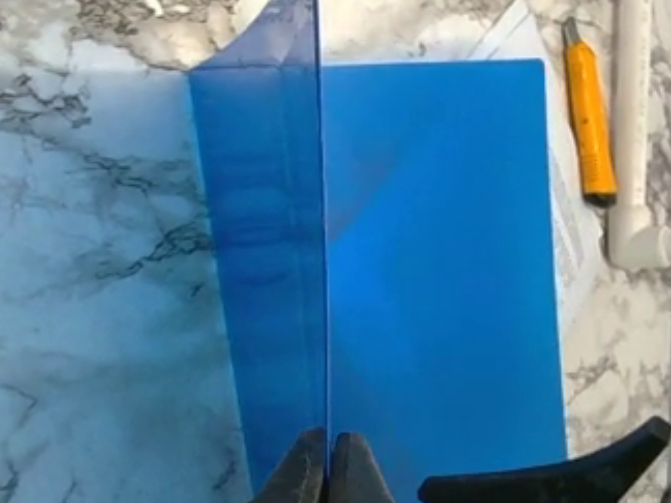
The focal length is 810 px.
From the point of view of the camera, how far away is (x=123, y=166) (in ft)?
1.042

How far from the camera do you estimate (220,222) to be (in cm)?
34.3

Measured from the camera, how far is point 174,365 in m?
0.333

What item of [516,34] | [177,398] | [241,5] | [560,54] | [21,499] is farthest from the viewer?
[560,54]

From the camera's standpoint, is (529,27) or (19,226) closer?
(19,226)

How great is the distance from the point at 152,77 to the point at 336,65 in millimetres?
110

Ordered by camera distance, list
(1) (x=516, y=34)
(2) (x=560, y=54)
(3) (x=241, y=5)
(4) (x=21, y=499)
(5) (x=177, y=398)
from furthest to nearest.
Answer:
1. (2) (x=560, y=54)
2. (1) (x=516, y=34)
3. (3) (x=241, y=5)
4. (5) (x=177, y=398)
5. (4) (x=21, y=499)

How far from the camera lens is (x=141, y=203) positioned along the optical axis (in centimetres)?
32.4

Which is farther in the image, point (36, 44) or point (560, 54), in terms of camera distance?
point (560, 54)

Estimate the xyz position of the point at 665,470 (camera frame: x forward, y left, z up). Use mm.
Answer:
(824, -351, -232)

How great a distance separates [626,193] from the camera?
26.17 inches

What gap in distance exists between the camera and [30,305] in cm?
28.7

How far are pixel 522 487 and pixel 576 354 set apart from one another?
292 millimetres

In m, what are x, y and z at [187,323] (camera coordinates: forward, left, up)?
(0.339, 0.061, -0.031)

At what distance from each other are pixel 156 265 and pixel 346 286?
0.366ft

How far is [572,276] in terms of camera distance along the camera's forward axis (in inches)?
24.49

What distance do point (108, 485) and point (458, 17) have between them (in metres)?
0.342

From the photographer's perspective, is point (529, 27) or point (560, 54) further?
point (560, 54)

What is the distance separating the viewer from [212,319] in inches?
13.79

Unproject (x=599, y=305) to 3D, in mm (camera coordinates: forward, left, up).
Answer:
(674, -222, -45)

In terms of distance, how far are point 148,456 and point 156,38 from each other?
0.542 ft

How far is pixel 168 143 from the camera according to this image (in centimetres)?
33.4

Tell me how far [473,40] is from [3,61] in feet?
1.022
